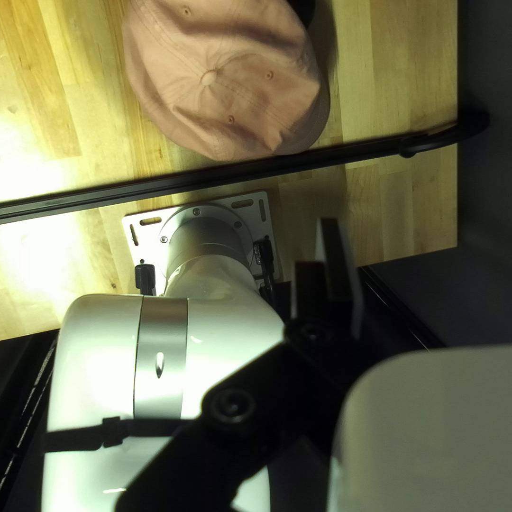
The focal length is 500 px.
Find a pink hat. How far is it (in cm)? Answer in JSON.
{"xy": [220, 61], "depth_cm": 44.2}
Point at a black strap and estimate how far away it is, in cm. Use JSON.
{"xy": [77, 440], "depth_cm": 33.8}
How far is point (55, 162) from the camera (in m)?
0.61
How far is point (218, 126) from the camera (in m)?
0.50
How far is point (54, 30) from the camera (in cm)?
55.4
